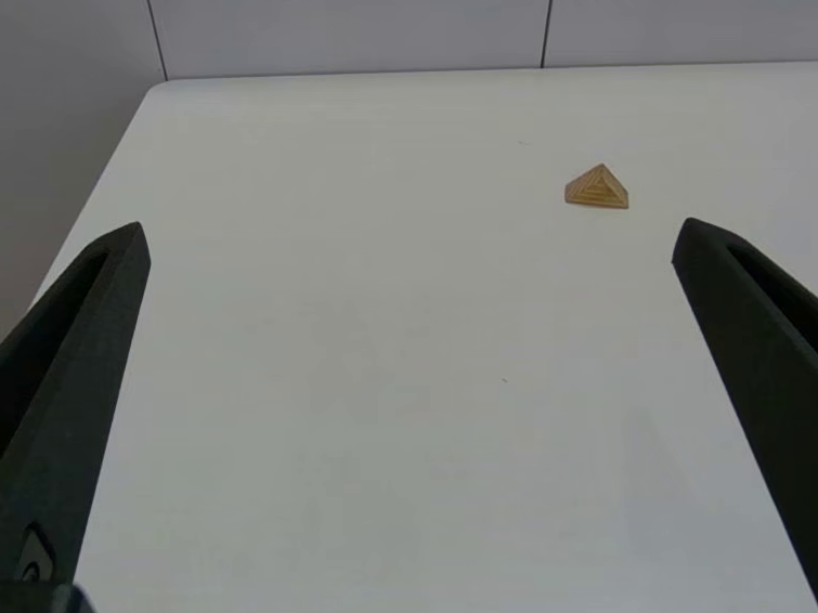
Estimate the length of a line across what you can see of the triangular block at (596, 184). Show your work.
Real span ≈ 4.1 cm
Opposite edges: (569, 183), (623, 186)
Span in the image = √((623 - 569)² + (186 - 183)²) = 54 px
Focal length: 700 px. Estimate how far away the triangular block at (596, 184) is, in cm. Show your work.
Depth = focal length × real span / span in the image = 700 × 4.1 / 54 = 53.1 cm
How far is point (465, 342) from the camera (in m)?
0.437
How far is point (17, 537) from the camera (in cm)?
7.0
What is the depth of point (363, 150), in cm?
61.1
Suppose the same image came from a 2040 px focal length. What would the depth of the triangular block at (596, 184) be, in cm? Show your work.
Depth = focal length × real span / span in the image = 2040 × 4.1 / 54 = 154.9 cm
